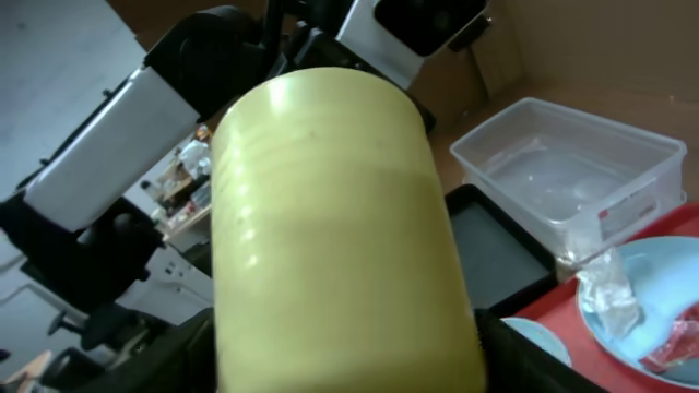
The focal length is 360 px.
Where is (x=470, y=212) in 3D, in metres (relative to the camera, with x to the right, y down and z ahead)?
(0.238, 0.032, 0.679)

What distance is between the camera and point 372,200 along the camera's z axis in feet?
0.26

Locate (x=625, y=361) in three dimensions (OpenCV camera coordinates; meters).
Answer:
(0.293, 0.174, 0.368)

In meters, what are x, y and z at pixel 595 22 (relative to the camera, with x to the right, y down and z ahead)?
(0.464, -0.323, 0.652)

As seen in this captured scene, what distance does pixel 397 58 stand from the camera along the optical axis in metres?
0.19

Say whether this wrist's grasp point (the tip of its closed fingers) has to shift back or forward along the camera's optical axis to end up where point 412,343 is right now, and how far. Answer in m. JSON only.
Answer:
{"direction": "back", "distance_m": 0.028}

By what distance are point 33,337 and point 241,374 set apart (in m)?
3.47

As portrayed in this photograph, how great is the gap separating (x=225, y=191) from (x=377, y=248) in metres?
0.04

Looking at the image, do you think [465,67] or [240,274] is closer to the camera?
[240,274]

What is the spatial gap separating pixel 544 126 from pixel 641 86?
0.621 feet

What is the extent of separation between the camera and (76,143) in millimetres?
283

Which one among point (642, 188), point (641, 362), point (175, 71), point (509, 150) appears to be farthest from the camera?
point (509, 150)

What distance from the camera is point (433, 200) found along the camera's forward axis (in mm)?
90

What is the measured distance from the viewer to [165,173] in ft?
6.82

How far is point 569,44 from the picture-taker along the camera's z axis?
74.5 centimetres

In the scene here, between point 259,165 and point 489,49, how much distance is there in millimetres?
996

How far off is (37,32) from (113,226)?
3.20 meters

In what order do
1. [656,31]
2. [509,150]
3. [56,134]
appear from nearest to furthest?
1. [656,31]
2. [509,150]
3. [56,134]

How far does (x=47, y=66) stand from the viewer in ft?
8.59

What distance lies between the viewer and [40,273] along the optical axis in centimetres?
33.0

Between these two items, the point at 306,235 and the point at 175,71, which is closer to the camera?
the point at 306,235

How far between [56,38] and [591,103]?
3.37 metres

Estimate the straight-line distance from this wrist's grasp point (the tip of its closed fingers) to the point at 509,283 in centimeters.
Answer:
50.3

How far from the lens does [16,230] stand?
30.9 centimetres

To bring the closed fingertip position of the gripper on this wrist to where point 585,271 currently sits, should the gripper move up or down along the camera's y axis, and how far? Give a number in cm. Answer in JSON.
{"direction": "down", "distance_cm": 5.8}

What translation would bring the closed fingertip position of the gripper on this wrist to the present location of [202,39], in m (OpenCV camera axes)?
(-0.096, -0.140, 0.142)

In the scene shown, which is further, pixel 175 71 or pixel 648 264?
pixel 648 264
